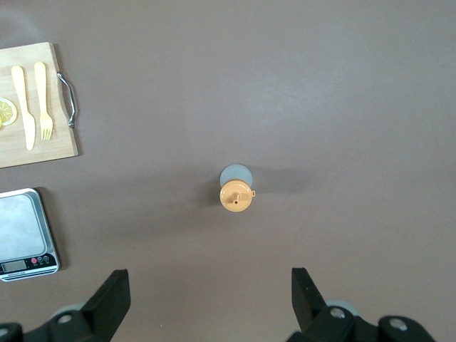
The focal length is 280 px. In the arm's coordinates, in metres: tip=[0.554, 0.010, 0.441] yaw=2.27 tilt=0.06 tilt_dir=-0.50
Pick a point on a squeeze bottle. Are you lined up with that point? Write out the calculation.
Squeeze bottle: pixel (238, 193)
Going straight down, the gripper lands at: (231, 183)
Offset right in the image ≈ 0.011 m
Offset up in the image ≈ -0.015 m
Image right, in the arm's axes = (cos(yaw), sin(yaw)) = (cos(2.27), sin(2.27)) = (-0.644, 0.765)
Image up, in the arm's axes = (-sin(yaw), cos(yaw)) = (-0.765, -0.644)
Move = offset right × image right + offset up × image up = 0.011 × (-0.644, 0.765) + (-0.015) × (-0.765, -0.644) = (0.004, 0.018) m
Target = tip + move = (0.554, 0.010) + (0.004, 0.018) = (0.558, 0.028) m
Distance to move = √(0.004² + 0.018²) = 0.018 m
Lined up (within 0.02 m)? 0.018 < 0.02, so yes
